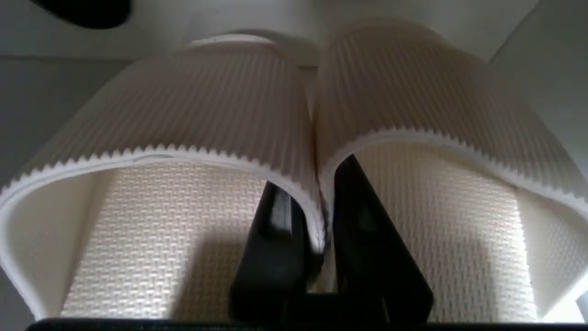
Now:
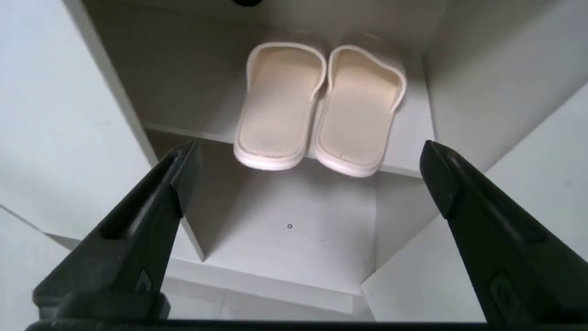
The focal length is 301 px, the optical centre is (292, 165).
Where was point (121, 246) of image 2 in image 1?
on the gripper
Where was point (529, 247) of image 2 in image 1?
on the gripper
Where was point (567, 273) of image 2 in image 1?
on the gripper
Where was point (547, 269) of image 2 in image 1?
on the gripper
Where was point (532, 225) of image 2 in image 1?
on the gripper
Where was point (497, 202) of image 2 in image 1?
on the gripper
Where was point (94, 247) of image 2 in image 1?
on the gripper
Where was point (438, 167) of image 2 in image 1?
on the gripper
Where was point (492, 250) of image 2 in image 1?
on the gripper
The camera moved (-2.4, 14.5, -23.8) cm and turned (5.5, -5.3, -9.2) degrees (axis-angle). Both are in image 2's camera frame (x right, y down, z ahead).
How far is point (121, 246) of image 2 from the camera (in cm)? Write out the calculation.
In image 1: it moves with the camera, so can't triangulate
Depth ~ 7.2 cm
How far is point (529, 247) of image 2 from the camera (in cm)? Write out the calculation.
In image 1: it moves with the camera, so can't triangulate
Depth ~ 7.3 cm
